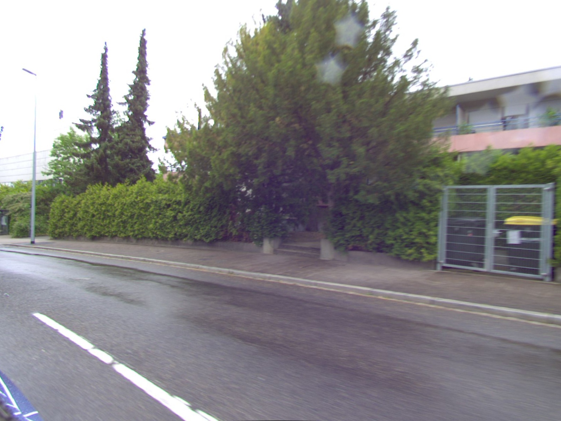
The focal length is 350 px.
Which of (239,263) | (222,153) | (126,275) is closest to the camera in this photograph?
(222,153)

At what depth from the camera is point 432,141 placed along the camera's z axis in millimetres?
7969

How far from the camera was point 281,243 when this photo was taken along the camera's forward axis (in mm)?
12938

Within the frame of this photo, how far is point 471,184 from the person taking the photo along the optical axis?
32.3 ft

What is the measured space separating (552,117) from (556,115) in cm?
30

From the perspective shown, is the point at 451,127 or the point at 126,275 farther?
the point at 126,275

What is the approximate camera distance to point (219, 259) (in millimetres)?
11944

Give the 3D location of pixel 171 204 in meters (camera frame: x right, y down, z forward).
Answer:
(-5.06, -0.29, 16.20)

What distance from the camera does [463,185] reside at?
1001cm

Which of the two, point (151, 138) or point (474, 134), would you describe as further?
point (151, 138)

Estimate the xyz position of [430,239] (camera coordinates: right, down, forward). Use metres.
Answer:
(3.83, 0.72, 8.95)

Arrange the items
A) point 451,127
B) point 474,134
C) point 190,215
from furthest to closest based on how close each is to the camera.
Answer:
point 474,134 → point 190,215 → point 451,127

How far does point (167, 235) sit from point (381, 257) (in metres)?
10.6

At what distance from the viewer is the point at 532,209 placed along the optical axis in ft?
29.5

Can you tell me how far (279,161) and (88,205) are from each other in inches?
621

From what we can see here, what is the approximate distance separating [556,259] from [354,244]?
15.5 feet

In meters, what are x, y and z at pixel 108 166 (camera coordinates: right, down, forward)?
(-12.58, -3.11, 25.58)

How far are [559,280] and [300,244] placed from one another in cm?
741

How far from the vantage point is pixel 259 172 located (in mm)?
10923

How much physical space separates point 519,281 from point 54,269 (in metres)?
12.3

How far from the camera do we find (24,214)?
31.1 metres

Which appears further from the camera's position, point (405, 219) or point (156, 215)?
point (156, 215)

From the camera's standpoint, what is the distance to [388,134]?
327 inches
